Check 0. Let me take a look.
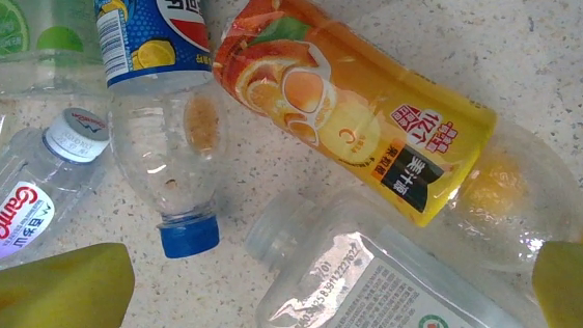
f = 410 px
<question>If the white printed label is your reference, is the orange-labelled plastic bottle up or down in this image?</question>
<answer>up</answer>
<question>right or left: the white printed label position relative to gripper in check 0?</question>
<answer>right</answer>
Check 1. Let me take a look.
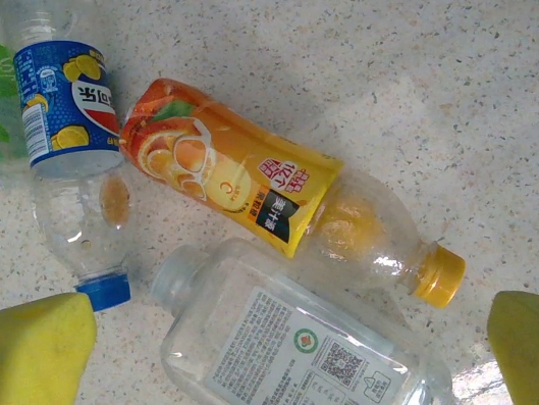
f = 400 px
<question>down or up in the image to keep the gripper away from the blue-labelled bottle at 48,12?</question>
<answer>down</answer>
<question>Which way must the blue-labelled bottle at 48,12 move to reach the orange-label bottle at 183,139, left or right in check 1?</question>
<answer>right</answer>
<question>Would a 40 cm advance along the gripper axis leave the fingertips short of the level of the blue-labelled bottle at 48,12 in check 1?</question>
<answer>no</answer>
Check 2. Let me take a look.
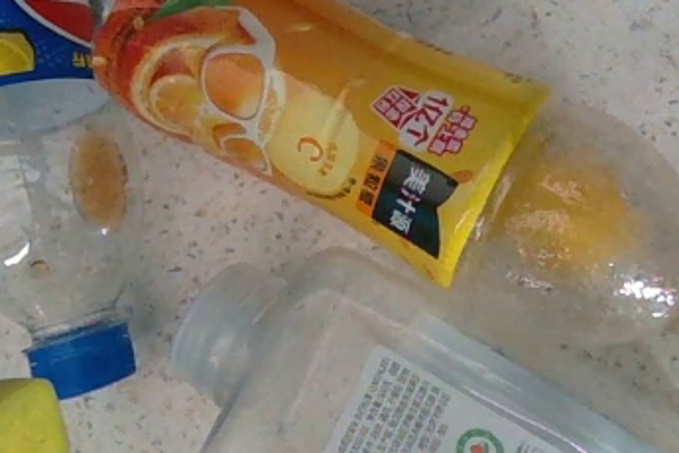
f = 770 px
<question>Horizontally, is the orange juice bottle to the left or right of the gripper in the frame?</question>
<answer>right</answer>
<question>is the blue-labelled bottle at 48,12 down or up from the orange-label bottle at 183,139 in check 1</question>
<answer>up</answer>
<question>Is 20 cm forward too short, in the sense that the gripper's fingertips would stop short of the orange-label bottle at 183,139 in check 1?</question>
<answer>no</answer>
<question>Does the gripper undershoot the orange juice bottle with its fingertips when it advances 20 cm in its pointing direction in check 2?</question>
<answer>no</answer>
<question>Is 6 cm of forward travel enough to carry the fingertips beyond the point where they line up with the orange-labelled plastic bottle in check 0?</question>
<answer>no</answer>
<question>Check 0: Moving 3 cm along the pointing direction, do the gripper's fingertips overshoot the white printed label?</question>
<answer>no</answer>
